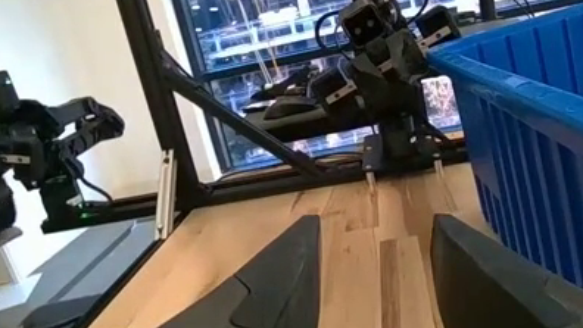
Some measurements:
Looking at the spot at pixel (111, 86) and the spot at pixel (248, 214), the camera sits closer to the spot at pixel (248, 214).
The 3D distance between the spot at pixel (374, 261) and the spot at pixel (248, 214) comes to 29 cm.
The spot at pixel (140, 216) is at a depth of 86 cm.
Between the spot at pixel (305, 97) and the spot at pixel (374, 261), the one that lies farther from the camera is the spot at pixel (305, 97).
The estimated depth of the spot at pixel (112, 43) from the camera is 315 cm.
The spot at pixel (301, 0) lies at roughly 342 cm from the camera.
